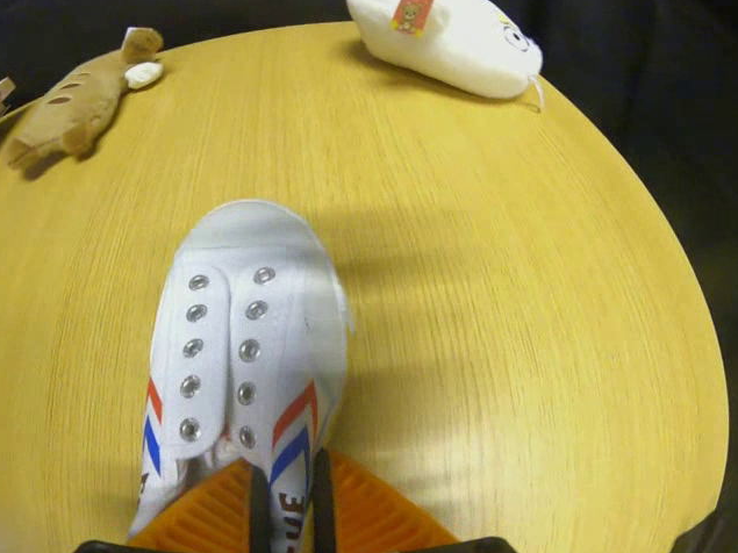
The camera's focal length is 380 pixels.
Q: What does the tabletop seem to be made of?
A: Light wood or wood laminate
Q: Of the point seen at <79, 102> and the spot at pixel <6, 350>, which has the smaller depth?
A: The spot at pixel <6, 350>.
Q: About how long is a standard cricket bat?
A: A full-size cricket bat is a little under one metre long.
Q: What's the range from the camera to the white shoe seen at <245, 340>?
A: 13.9 cm.
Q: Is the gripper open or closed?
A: It looks nearly closed, with its fingers around part of the shoe.
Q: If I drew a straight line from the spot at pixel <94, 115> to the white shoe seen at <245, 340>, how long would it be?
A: 34.9 cm.
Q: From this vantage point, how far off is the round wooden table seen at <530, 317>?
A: 19.9 cm.
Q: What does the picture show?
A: A gripper with orange fingers is at a white shoe on a round, light wooden table, with a white plush toy and a brown plush toy near the far edge.
